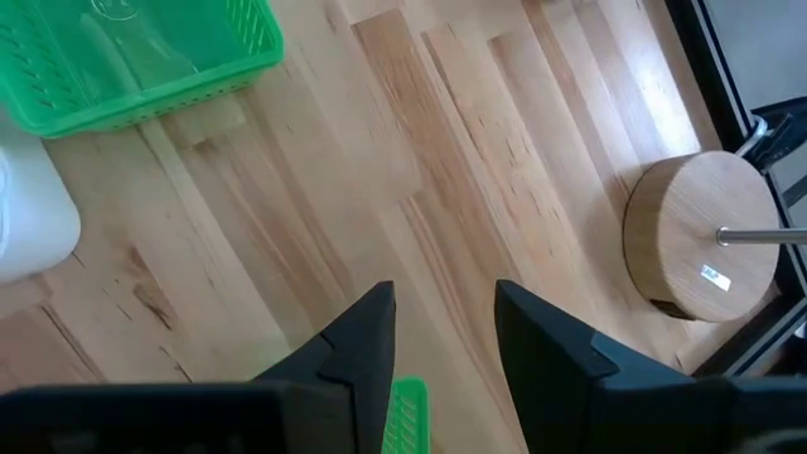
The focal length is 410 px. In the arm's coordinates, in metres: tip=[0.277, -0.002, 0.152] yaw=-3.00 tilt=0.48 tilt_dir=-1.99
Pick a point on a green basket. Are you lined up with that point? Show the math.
Green basket: pixel (110, 62)
Spot straight below the gripper: (357, 266)
Error right in the image: about -0.142 m
Error up in the image: about 0.115 m
Image right, in the arm's axes = (cos(yaw), sin(yaw)) = (cos(-3.00), sin(-3.00)) = (-0.990, -0.141)
Image up, in the arm's axes = (-sin(yaw), cos(yaw)) = (0.141, -0.990)
Move = error right * image right + error up * image up = -0.142 * (-0.990, -0.141) + 0.115 * (0.141, -0.990) = (0.157, -0.094) m
Goal = tip + move = (0.277, -0.002) + (0.157, -0.094) = (0.434, -0.096) m
Distance to move = sqrt(0.157^2 + (-0.094)^2) = 0.183 m
Lined up (within 0.02 m)? 0.183 >= 0.02, so no
